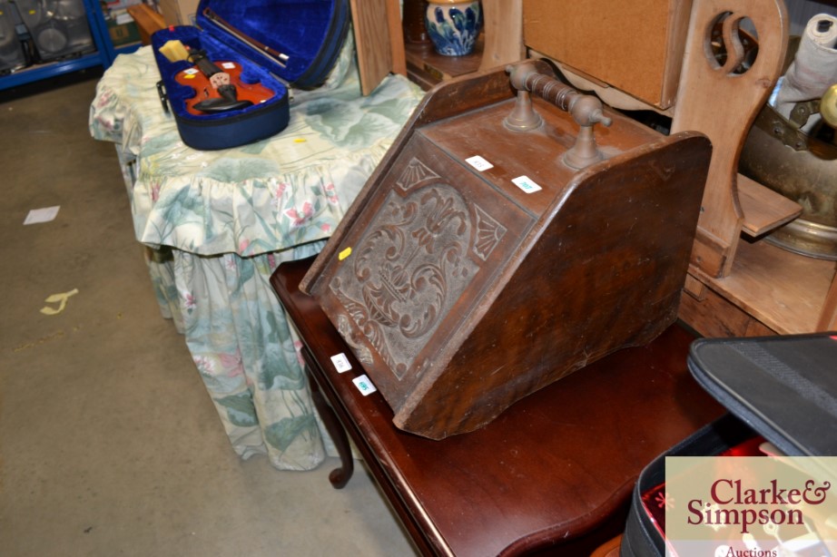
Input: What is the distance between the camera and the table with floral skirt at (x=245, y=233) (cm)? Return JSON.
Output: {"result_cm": 223.5}
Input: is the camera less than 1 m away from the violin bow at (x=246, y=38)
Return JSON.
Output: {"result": false}
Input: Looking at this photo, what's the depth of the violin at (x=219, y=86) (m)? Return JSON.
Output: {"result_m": 2.439}
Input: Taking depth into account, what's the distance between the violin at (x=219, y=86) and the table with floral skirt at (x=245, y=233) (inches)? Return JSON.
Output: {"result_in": 17.0}
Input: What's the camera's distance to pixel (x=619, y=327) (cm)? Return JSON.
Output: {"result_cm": 186.2}
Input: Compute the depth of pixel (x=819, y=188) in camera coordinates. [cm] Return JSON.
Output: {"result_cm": 182.0}
